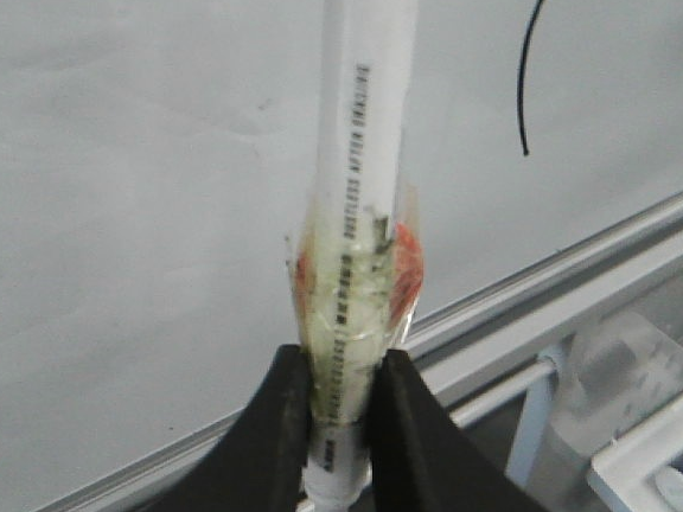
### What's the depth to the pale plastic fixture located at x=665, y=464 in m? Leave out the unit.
0.563

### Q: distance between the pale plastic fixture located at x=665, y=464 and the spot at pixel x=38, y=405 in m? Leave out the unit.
0.575

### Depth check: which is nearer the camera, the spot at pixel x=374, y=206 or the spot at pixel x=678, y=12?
spot at pixel x=374, y=206

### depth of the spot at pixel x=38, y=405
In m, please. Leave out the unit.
0.167

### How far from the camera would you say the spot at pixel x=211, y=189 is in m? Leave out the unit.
0.155

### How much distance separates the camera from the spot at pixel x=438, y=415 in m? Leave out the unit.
0.089

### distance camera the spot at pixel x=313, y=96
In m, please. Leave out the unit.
0.155

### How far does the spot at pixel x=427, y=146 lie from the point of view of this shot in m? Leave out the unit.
0.191

